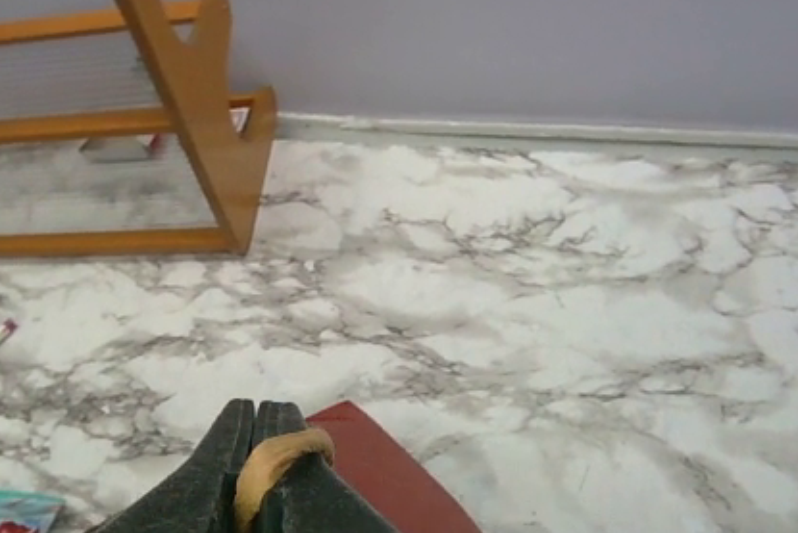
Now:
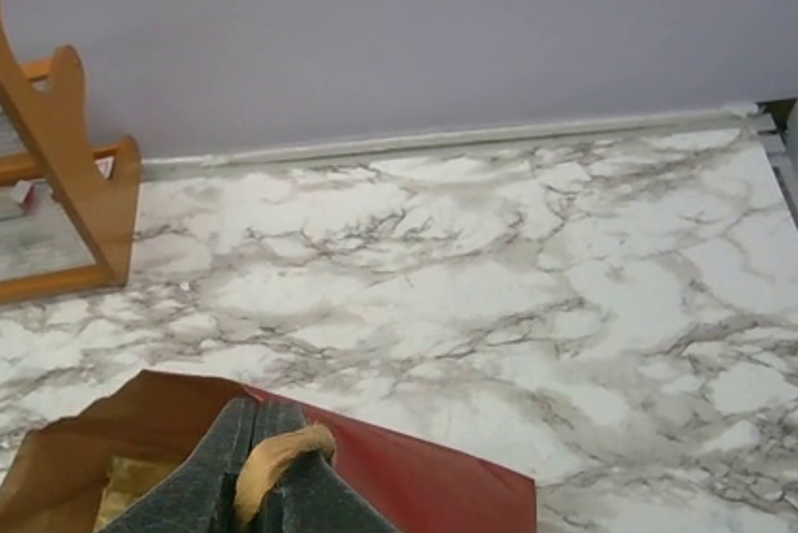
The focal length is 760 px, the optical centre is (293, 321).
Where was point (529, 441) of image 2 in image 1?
[676, 514]
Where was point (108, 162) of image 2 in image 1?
[243, 113]
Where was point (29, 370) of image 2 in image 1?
[138, 332]
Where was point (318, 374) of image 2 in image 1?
[444, 391]
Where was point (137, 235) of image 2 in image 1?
[264, 199]
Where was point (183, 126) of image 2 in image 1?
[328, 83]
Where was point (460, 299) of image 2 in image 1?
[616, 330]
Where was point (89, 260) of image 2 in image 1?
[210, 221]
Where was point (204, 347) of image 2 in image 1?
[324, 338]
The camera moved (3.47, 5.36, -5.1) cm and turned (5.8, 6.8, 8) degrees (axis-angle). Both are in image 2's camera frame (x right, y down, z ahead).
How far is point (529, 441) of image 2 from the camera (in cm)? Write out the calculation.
Same point in image 1: (676, 514)
Lens distortion: small
With the camera's turn undone = (676, 514) rotated by (-5.8, -6.8, -8) degrees = (605, 537)
Parallax in y = 537 − 441 = 96 px
Pixels from centre = 537 − 321 = 216 px
Depth = (focal length × move down − pixels from centre × move ahead) ÷ parallax = (760 × 5.36 − 216 × (-5.1)) ÷ 96 = (4073.6 − (-1101.6)) ÷ 96 = 5175.2 ÷ 96 = 53.9 cm
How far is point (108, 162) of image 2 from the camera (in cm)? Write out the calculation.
Same point in image 1: (243, 113)
Lens distortion: small
With the camera's turn undone = (243, 113) rotated by (-5.8, -6.8, -8) degrees = (130, 206)
Parallax in y = 206 − 162 = 44 px
Pixels from centre = 206 − 321 = -115 px
Depth = (focal length × move down − pixels from centre × move ahead) ÷ parallax = (760 × 5.36 − (-115) × (-5.1)) ÷ 44 = (4073.6 − 586.5) ÷ 44 = 3487.1 ÷ 44 = 79.3 cm
